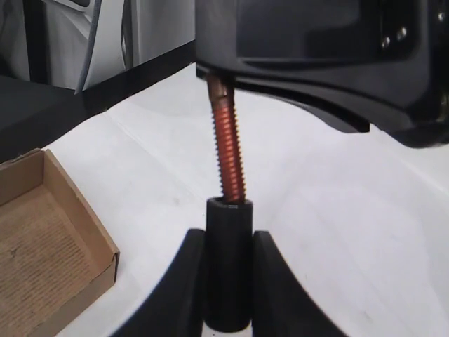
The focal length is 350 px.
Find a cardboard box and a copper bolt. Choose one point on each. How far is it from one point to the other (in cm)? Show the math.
Cardboard box: at (59, 254), depth ≈ 30.4 cm
Copper bolt: at (220, 93), depth ≈ 10.4 cm
Offset across the image ≈ 17.7 cm
Depth offset = 30.4 - 10.4 = 20.0 cm
Total distance = √(offset across the image² + depth offset²) = √(17.7² + 20.0²) = 26.7 cm
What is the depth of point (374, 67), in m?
0.10
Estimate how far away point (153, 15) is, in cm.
61.3
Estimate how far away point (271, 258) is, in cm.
9.8
